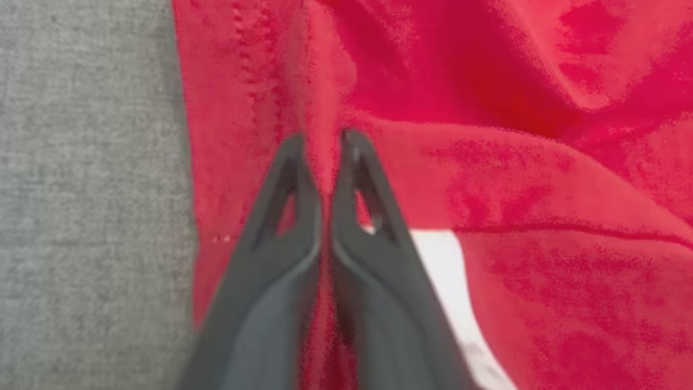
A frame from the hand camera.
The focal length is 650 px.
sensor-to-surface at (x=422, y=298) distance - 3.0 inches.
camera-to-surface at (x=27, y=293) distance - 4.1 inches.
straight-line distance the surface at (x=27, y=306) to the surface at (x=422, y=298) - 2.7 inches.
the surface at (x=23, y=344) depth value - 4.0 inches.
